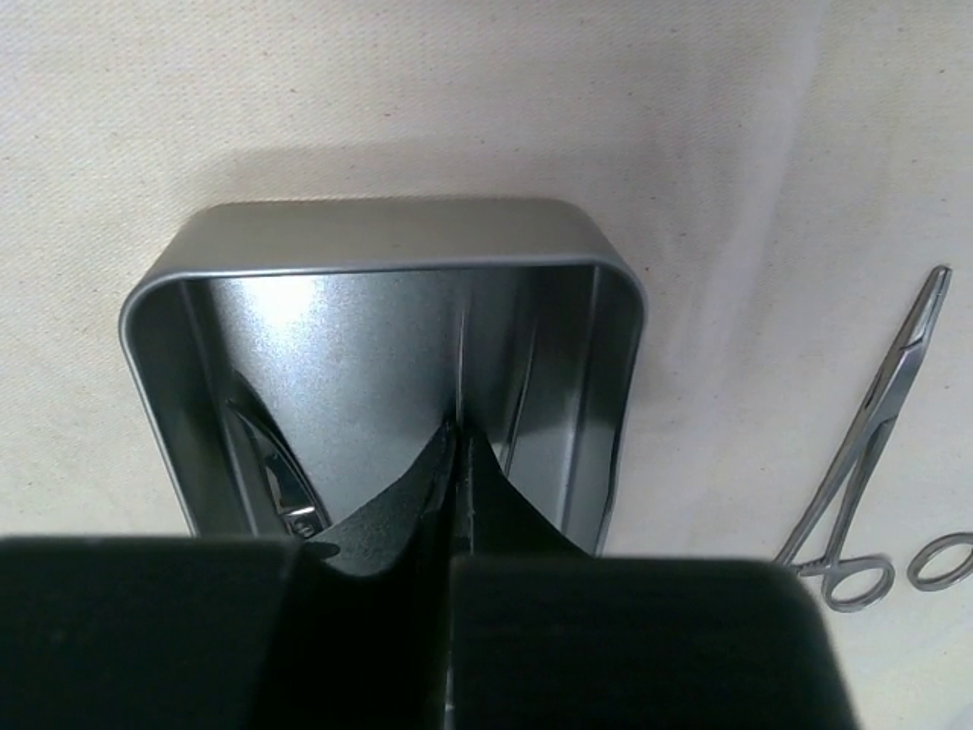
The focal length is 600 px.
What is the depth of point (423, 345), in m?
0.134
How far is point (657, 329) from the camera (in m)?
0.139
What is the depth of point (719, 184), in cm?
12.1
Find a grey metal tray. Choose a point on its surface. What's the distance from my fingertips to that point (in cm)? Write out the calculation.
Where the fingertips would meet: pixel (460, 439), depth ≈ 14.9 cm
Grey metal tray: pixel (373, 318), depth ≈ 12.8 cm
Forward = object depth − fingertip depth = 12.8 − 14.9 = -2.1 cm
Right of the fingertips ≈ -1.8 cm
Down from the fingertips ≈ -2.8 cm
Distance = √(forward² + right² + down²) = √((-2.1)² + (-1.8)² + (-2.8)²) = 3.9 cm
